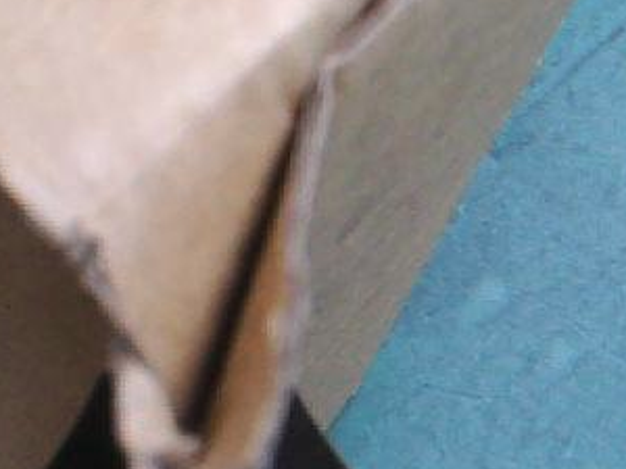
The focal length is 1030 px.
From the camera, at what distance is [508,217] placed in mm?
277

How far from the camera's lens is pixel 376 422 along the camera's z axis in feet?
0.841

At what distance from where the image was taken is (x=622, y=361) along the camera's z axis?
10.43 inches

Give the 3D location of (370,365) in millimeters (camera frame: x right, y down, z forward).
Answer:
(14, 32, 261)

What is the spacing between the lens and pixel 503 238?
0.274m

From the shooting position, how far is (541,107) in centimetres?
28.8

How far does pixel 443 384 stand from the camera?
26.0 cm

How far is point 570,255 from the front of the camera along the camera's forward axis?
0.898 ft

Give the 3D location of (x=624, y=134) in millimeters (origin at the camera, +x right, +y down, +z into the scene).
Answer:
(81, -27, 286)

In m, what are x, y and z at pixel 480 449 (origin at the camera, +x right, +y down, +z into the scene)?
(0.039, 0.050, 0.256)

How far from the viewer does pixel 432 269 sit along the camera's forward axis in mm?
271

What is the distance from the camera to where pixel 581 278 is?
10.70 inches
